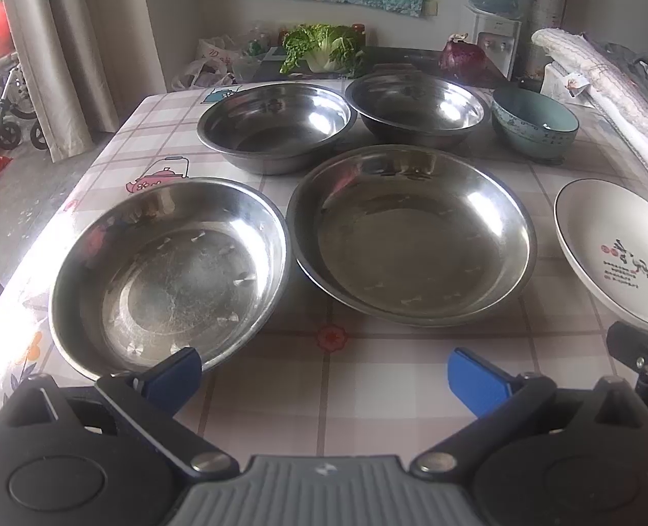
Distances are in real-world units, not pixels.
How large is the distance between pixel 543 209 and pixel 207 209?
1.046 feet

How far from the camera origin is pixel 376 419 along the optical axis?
214 mm

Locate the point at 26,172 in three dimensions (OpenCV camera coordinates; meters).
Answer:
(-1.380, -0.421, 1.330)

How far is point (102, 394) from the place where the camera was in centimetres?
7.8

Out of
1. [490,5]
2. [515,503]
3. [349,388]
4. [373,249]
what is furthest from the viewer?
[490,5]

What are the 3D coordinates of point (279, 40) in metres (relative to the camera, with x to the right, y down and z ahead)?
(-0.250, -1.252, 1.870)

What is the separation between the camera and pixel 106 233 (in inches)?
11.24

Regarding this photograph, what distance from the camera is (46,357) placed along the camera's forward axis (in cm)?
23.9

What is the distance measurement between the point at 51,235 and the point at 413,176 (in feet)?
1.244

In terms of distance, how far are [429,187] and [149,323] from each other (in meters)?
0.264

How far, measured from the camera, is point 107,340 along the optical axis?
247 millimetres

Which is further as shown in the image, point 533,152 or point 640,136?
point 640,136

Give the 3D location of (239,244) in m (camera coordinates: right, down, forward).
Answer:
(-0.069, -0.015, 0.303)

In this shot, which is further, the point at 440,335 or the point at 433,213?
the point at 433,213

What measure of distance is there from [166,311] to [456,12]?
84.87 inches

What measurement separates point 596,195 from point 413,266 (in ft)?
0.730

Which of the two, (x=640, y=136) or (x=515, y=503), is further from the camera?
(x=640, y=136)

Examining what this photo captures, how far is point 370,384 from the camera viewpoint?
0.230 metres

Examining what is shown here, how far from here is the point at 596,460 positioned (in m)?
0.047

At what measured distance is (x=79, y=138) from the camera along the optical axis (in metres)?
1.303

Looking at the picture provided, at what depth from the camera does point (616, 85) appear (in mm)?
467

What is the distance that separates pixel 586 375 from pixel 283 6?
83.76 inches

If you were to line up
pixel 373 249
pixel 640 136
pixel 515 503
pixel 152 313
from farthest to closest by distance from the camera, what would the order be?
pixel 640 136, pixel 373 249, pixel 152 313, pixel 515 503
